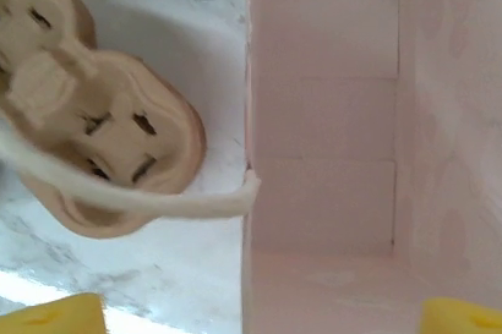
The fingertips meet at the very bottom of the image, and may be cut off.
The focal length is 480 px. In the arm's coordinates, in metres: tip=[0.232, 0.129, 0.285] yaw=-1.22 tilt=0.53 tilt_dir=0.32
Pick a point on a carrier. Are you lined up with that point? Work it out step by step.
Carrier: at (53, 93)
Spot straight below the gripper: (259, 217)
Error right in the image ≈ -0.128 m
Error up in the image ≈ 0.080 m
Image right, in the arm's axes = (cos(yaw), sin(yaw)) = (cos(-1.22), sin(-1.22)) = (0.344, -0.939)
Image up, in the arm's axes = (-sin(yaw), cos(yaw)) = (0.939, 0.344)
Move = error right · image right + error up · image up = -0.128 · (0.344, -0.939) + 0.080 · (0.939, 0.344) = (0.031, 0.148) m
Target = tip + move = (0.232, 0.129) + (0.031, 0.148) = (0.263, 0.277) m
Distance to move = √(0.031² + 0.148²) = 0.151 m
Lined up (within 0.02 m)? 0.151 ≥ 0.02, so no
